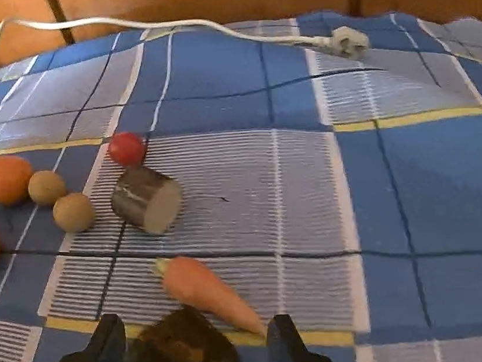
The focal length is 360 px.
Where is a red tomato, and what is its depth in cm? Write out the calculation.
Position in the image: (126, 149)
Edges: (108, 149), (145, 149)
Span in the image = 145 - 108 = 37 px
Real span ≈ 2.6 cm
Depth = focal length · real span / span in the image = 360 · 2.6 / 37 = 25.3 cm
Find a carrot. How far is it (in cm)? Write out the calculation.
Position in the image: (188, 278)
Edges: (155, 266), (255, 311)
Span in the image = √((255 - 155)² + (311 - 266)²) = 110 px
Real span ≈ 5.3 cm
Depth = focal length · real span / span in the image = 360 · 5.3 / 110 = 17.3 cm
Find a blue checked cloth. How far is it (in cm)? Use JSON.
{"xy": [454, 217], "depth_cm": 17.4}
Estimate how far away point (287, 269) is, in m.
0.178
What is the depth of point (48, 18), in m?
0.403
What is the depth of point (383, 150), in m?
0.215
